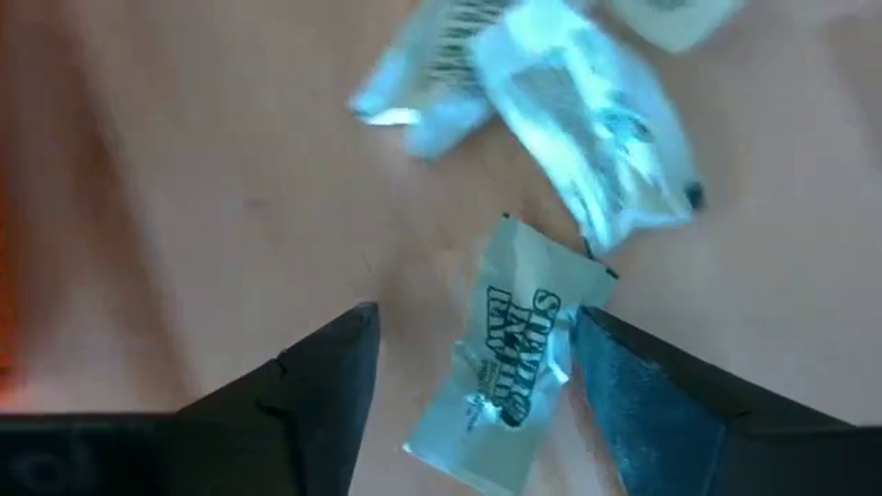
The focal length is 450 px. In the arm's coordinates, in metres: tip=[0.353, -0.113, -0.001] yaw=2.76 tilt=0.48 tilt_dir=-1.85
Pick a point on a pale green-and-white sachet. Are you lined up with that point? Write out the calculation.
Pale green-and-white sachet: at (509, 361)
Spot straight below the gripper: (485, 329)
Gap right in the picture ≈ 0.005 m
Gap up in the picture ≈ -0.008 m
Picture right, in the arm's axes = (cos(yaw), sin(yaw)) = (cos(2.76), sin(2.76)) = (-0.928, 0.372)
Picture up, in the arm's axes = (-sin(yaw), cos(yaw)) = (-0.372, -0.928)
Move = gap right · picture right + gap up · picture up = 0.005 · (-0.928, 0.372) + (-0.008) · (-0.372, -0.928) = (-0.002, 0.009) m
Target = tip + move = (0.353, -0.113) + (-0.002, 0.009) = (0.351, -0.104) m
Distance to move = √((-0.002)² + 0.009²) = 0.009 m
Lined up (within 0.02 m)? 0.009 < 0.02, so yes
